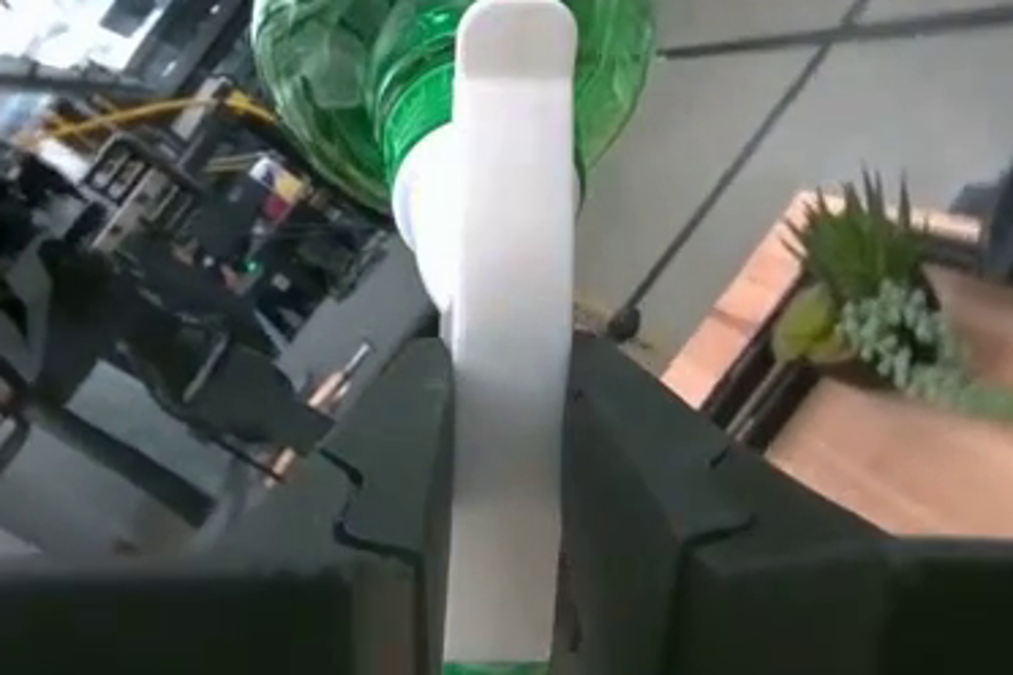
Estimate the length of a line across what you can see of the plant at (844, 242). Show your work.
True size ≈ 7.4 cm
Opposite edges: (798, 258), (911, 220)
Size in pixels = sqrt((911 - 798)^2 + (258 - 220)^2) = 119 px
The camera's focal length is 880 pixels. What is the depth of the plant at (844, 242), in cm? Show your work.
Depth = focal length * true size / size in pixels = 880 * 7.4 / 119 = 54.7 cm
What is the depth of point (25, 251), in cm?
41.6
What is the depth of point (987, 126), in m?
2.011
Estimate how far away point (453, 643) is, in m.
0.110
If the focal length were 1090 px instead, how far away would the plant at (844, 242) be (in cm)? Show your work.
Depth = focal length * true size / size in pixels = 1090 * 7.4 / 119 = 67.8 cm
